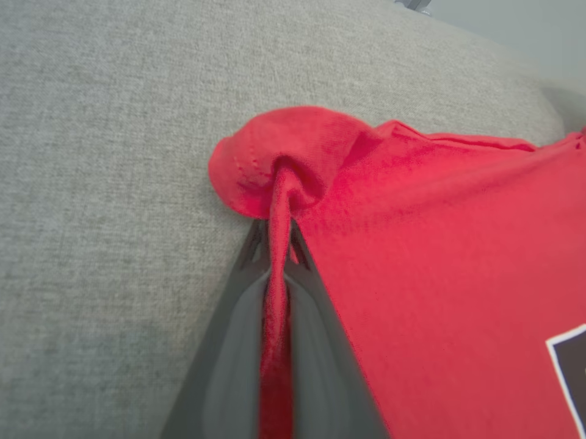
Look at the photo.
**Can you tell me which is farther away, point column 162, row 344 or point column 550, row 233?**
point column 550, row 233

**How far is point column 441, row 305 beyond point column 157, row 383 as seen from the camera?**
approx. 4.1 cm

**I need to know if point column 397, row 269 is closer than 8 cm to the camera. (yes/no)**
no

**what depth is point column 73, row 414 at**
approx. 6.6 cm

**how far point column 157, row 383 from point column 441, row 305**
approx. 9.9 cm

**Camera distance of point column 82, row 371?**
approx. 6.9 cm

